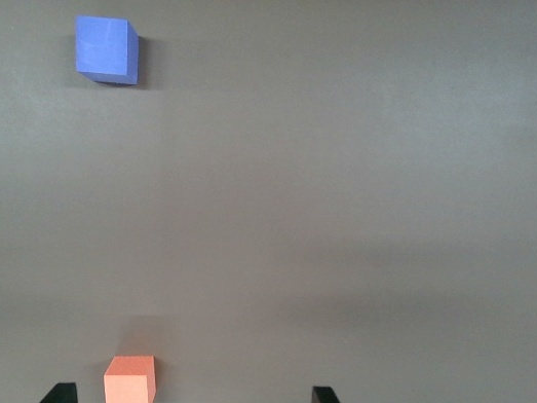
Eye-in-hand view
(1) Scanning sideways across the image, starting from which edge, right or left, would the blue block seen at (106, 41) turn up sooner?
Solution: left
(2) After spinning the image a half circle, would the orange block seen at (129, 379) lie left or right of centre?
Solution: right
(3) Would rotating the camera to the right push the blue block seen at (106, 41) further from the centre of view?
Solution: yes
